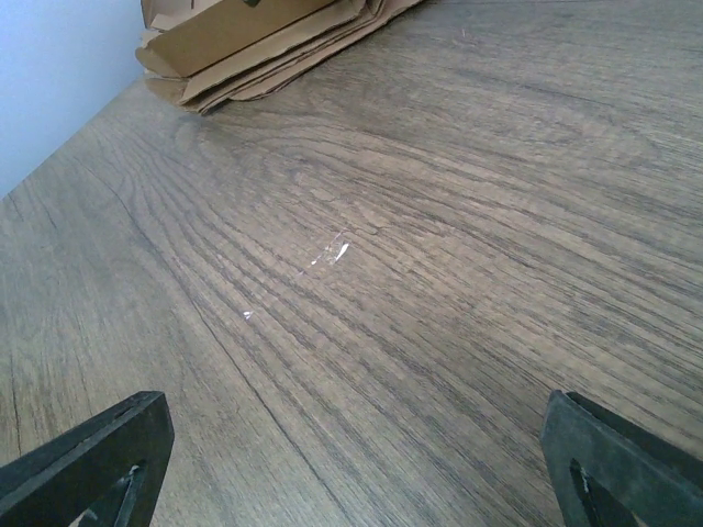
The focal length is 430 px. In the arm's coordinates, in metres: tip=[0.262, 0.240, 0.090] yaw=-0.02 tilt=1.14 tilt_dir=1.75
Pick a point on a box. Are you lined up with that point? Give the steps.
Box: pixel (203, 30)
Going straight down, the gripper lands at: (446, 484)
Gap right in the picture ≈ -0.132 m
Gap up in the picture ≈ 0.323 m
Picture right, in the arm's axes = (cos(yaw), sin(yaw)) = (cos(-0.02), sin(-0.02)) = (1.000, -0.020)
Picture up, in the arm's axes = (-sin(yaw), cos(yaw)) = (0.020, 1.000)
Move = gap right × picture right + gap up × picture up = -0.132 × (1.000, -0.020) + 0.323 × (0.020, 1.000) = (-0.126, 0.326) m
Target = tip + move = (0.262, 0.240) + (-0.126, 0.326) = (0.136, 0.566) m
Length of the move = √((-0.126)² + 0.326²) = 0.350 m
Lined up (within 0.02 m)? 0.350 ≥ 0.02, so no
